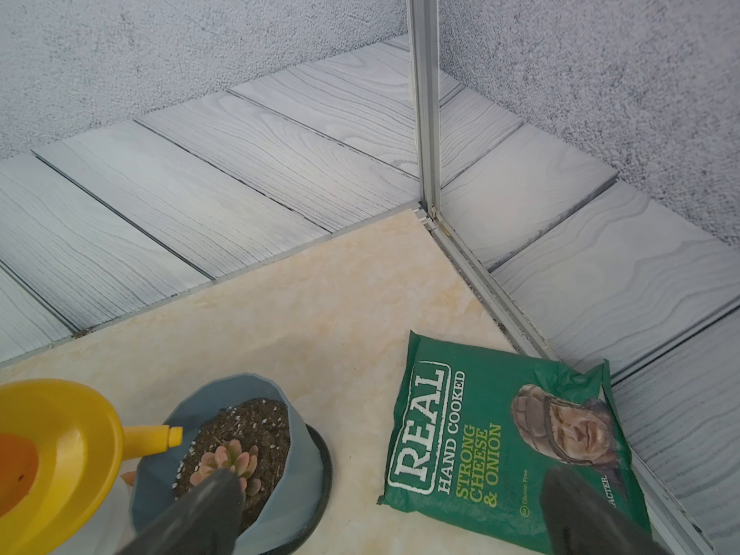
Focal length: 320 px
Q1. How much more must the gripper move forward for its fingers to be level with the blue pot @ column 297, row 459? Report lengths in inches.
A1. 4.3 in

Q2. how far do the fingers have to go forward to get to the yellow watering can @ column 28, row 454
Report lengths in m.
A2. 0.053 m

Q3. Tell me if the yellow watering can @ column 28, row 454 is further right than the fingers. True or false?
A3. false

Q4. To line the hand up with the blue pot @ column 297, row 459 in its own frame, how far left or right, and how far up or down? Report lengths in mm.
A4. left 78 mm and down 140 mm

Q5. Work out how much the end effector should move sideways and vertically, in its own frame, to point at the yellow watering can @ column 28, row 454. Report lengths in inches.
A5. left 7.9 in and down 2.5 in

